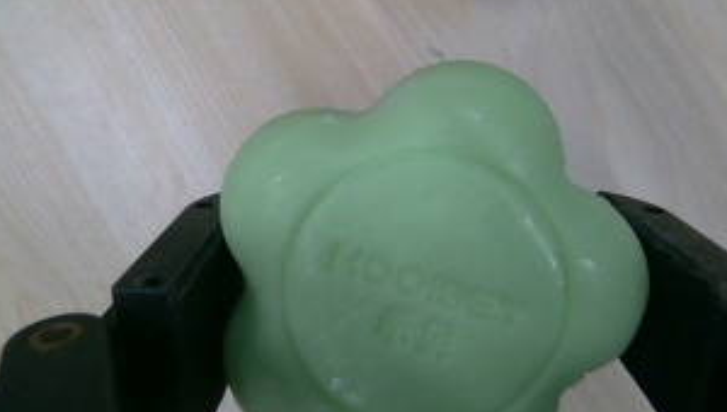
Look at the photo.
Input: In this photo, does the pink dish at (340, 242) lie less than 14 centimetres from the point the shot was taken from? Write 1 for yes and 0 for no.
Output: not visible
Input: Find a green soap and give the pixel.
Output: (425, 282)
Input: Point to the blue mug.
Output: can't see any blue mug
Input: Distance of the spot at (69, 229) from the lens (cm)? A rough figure will do. Write numbers in words.
Output: seventeen centimetres
